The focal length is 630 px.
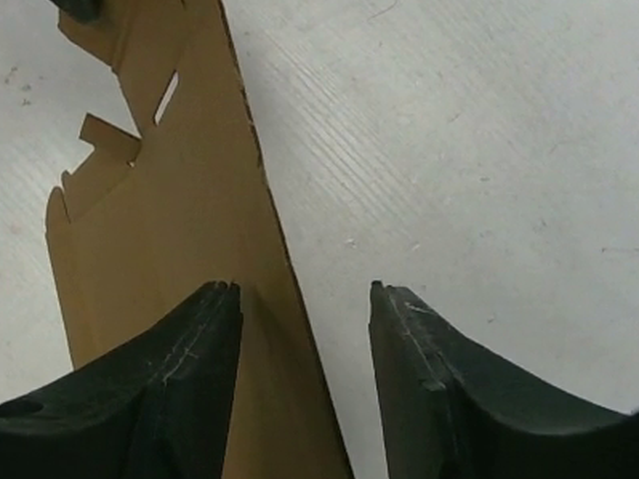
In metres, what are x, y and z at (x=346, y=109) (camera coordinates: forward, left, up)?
(0.325, -0.014, 0.068)

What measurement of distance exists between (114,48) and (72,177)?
0.12 metres

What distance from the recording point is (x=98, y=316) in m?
0.30

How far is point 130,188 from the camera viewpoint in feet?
0.81

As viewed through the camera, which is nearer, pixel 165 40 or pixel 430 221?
pixel 165 40

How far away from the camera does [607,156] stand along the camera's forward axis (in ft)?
1.07

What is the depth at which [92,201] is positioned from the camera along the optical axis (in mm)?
286

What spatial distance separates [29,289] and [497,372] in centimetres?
28.9

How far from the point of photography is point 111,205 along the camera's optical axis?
268 millimetres

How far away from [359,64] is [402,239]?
9.4cm

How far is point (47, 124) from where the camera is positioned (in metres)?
0.32

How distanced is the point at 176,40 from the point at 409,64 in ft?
0.61

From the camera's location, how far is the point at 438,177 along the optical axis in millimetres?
326

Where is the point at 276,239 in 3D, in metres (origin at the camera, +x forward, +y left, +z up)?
(0.142, 0.010, 0.000)

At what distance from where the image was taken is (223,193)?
6.48 inches

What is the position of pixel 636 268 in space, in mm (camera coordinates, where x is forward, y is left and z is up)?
(327, -163, -15)

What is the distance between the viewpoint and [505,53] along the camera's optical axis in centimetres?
32.7

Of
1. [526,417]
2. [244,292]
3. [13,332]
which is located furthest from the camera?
[13,332]

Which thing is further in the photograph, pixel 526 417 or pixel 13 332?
pixel 13 332

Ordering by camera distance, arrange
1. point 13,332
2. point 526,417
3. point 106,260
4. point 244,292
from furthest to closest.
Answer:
point 13,332
point 106,260
point 244,292
point 526,417

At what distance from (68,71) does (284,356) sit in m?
0.24

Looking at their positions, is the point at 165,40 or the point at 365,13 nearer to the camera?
the point at 165,40

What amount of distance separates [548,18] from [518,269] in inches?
5.27
